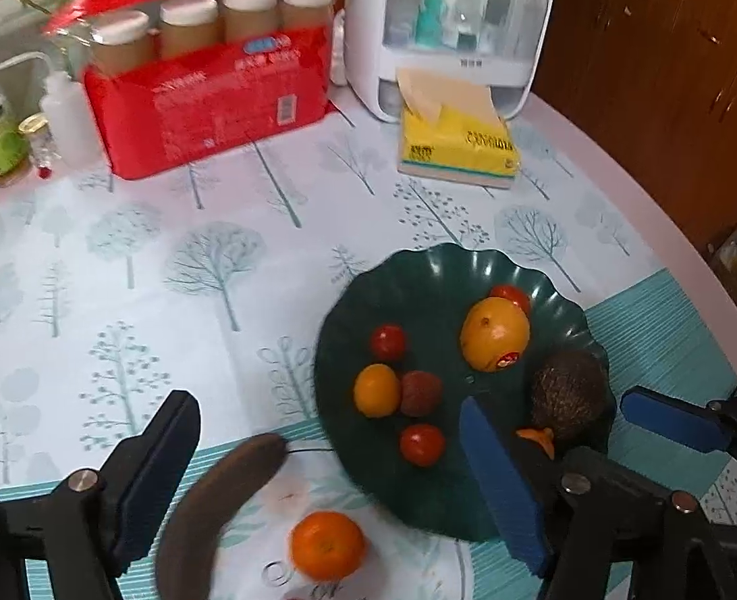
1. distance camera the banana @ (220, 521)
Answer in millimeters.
about 215 millimeters
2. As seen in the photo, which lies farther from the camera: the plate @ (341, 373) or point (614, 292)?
point (614, 292)
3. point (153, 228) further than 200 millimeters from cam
yes
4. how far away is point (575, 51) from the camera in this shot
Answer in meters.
about 1.657 meters
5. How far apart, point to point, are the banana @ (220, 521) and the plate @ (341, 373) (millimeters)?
about 133 millimeters
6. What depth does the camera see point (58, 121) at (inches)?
about 14.5 inches
